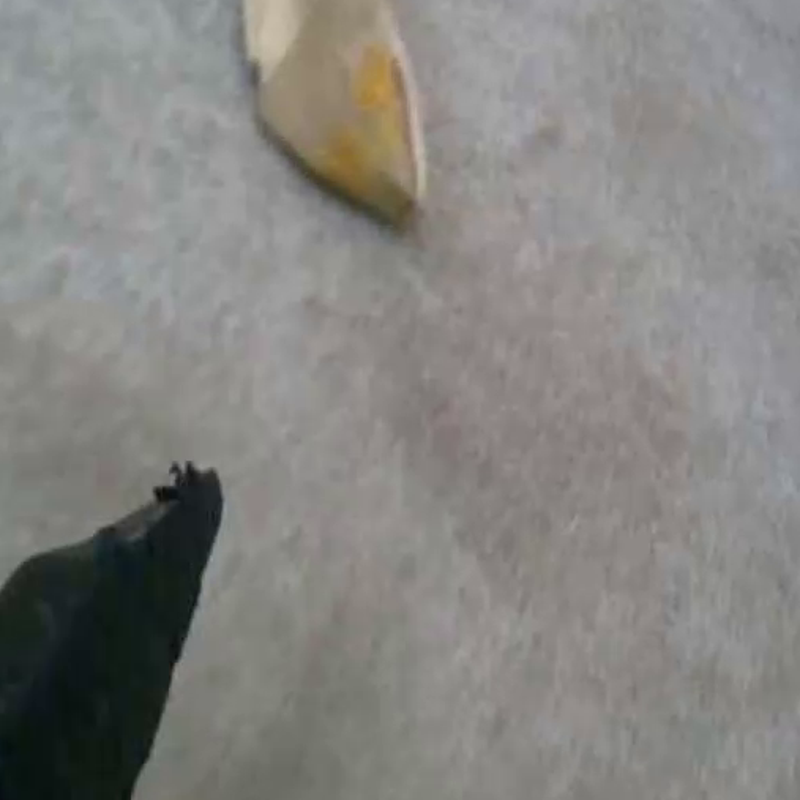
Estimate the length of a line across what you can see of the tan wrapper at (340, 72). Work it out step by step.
Actual span ≈ 6.2 cm
Edges: (255, 91), (409, 58)
Apparent span = √((409 − 255)² + (91 − 58)²) = 157 px
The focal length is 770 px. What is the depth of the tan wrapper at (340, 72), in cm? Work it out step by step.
Depth = focal length × actual span ÷ apparent span = 770 × 6.2 ÷ 157 = 30.4 cm
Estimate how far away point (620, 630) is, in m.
0.281
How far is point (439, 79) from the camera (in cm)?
36.8
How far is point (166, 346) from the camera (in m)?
0.255
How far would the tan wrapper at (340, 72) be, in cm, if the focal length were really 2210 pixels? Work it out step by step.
Depth = focal length × actual span ÷ apparent span = 2210 × 6.2 ÷ 157 = 87.3 cm
